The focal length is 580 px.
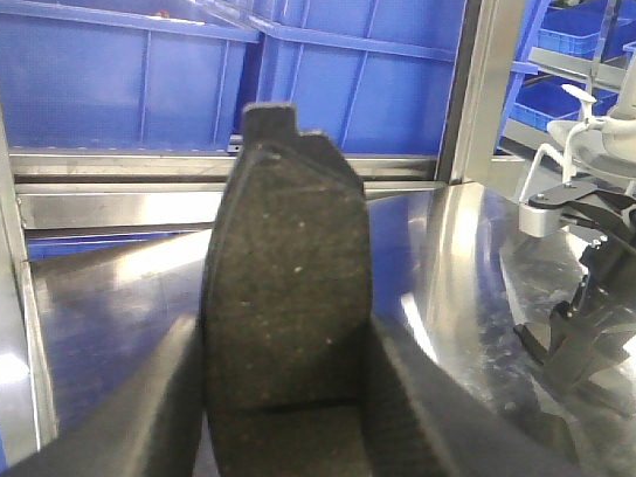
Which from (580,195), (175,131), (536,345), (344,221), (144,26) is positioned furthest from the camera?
(175,131)

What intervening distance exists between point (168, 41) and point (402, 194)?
1.207 ft

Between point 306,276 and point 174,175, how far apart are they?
0.600 m

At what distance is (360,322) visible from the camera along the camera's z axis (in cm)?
11.7

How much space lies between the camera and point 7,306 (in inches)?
23.40

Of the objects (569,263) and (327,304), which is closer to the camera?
(327,304)

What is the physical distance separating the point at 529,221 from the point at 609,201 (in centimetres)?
6.0

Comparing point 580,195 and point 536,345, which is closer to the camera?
point 580,195

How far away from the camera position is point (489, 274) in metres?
0.633

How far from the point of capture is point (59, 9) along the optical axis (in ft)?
1.993

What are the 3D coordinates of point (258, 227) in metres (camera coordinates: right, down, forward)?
(-0.011, -0.002, 0.108)

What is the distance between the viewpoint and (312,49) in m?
0.742

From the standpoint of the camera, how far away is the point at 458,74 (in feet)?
2.570

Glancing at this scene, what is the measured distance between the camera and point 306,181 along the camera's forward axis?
0.108 metres

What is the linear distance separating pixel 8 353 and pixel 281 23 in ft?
1.634

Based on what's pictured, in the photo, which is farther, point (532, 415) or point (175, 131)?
point (175, 131)

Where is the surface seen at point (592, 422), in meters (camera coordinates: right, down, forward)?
(0.204, 0.137, 0.457)

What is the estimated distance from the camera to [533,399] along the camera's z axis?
1.552 ft

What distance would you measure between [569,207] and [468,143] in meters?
0.394

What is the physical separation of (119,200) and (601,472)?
0.498 m

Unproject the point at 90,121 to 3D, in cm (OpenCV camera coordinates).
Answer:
(-28.0, -14.5, 69.6)

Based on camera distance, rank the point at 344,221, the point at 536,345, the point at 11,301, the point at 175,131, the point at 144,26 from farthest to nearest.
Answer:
the point at 175,131 → the point at 144,26 → the point at 11,301 → the point at 536,345 → the point at 344,221

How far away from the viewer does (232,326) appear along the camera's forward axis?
0.113 meters
